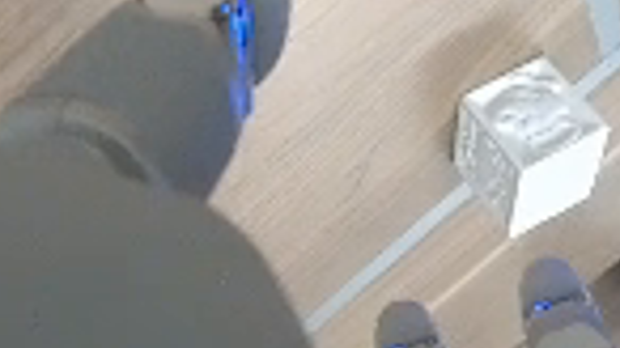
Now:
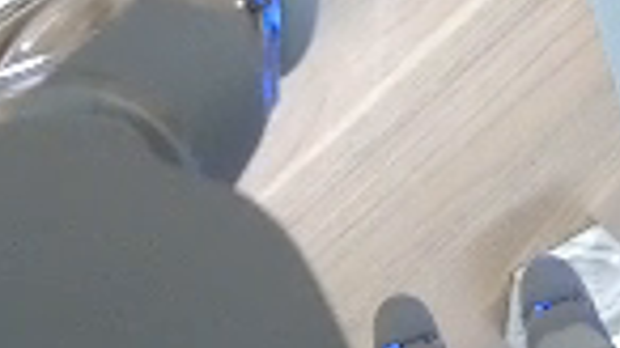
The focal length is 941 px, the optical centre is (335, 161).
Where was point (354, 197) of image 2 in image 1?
[305, 1]
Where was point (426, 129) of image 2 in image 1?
out of view
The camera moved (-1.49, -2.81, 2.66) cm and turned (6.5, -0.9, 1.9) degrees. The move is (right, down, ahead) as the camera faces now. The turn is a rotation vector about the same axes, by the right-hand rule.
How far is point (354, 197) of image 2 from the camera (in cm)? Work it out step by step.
Match in image 1: (305, 1)
Lens distortion: small, but non-square pixels can throw off triangulation
Depth by eye ≈ 35.5 cm
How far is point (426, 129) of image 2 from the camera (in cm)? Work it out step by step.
Match in image 1: out of view, so can't triangulate
Depth by eye ≈ 35.4 cm
